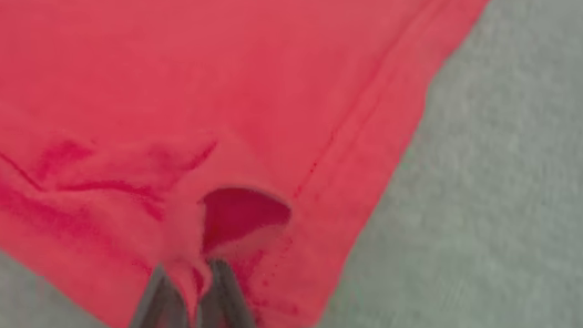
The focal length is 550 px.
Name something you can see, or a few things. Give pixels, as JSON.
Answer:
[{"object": "bunched hem", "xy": [253, 223]}]

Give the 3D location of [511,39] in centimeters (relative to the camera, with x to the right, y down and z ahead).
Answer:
(7.9, -4.5, 22.0)

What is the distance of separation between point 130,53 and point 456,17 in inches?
4.68

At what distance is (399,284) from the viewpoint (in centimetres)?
15.1

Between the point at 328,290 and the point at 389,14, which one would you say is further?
the point at 389,14

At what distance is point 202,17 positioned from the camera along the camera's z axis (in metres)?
0.18

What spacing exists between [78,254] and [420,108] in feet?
0.38

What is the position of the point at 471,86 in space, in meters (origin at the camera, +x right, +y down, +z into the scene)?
(0.059, -0.025, 0.199)

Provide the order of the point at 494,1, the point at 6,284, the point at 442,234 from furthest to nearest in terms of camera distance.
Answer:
the point at 494,1 > the point at 442,234 > the point at 6,284

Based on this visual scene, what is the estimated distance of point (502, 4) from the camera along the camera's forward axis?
0.23 m

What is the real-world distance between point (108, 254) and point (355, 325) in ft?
0.21

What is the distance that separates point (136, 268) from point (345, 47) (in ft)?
0.33

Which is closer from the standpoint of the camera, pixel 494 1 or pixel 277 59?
pixel 277 59

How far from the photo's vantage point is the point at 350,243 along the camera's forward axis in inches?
6.02

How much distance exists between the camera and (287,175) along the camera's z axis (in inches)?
6.14

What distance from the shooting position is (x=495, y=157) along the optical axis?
18.4 cm

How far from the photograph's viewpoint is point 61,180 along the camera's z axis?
136 mm

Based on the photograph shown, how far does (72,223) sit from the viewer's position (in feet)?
0.43
